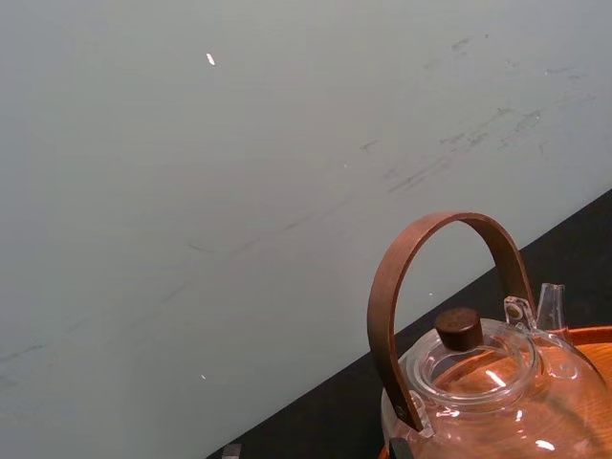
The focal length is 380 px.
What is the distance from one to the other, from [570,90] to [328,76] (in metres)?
0.33

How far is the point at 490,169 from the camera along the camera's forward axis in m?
0.46

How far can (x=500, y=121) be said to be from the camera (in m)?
0.46

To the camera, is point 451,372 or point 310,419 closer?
point 451,372

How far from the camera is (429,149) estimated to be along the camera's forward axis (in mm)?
434

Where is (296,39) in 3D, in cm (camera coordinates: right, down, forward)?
(-1.2, -18.7, 37.1)

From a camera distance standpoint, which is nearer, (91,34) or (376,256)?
(91,34)

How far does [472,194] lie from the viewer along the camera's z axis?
0.46 metres

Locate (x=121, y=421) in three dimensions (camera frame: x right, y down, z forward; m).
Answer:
(-0.198, 0.203, 0.397)

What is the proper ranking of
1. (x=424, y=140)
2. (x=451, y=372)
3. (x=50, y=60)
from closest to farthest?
(x=451, y=372)
(x=50, y=60)
(x=424, y=140)

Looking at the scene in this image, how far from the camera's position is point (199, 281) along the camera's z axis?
39.0 centimetres

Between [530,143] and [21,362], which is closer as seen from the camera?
[21,362]

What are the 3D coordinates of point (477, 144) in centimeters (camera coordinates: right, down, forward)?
(20.1, -10.1, 45.0)

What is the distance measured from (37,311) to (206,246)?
16.8 centimetres

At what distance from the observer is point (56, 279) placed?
357 millimetres

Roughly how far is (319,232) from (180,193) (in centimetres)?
14.9

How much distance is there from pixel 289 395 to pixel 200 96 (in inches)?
13.39

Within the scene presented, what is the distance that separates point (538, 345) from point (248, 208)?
0.904 ft

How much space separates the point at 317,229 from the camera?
41.2cm

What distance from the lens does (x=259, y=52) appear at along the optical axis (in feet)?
1.20

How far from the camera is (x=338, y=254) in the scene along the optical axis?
42.3 centimetres

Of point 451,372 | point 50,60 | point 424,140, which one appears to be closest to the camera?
point 451,372

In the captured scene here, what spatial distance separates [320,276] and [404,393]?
227mm
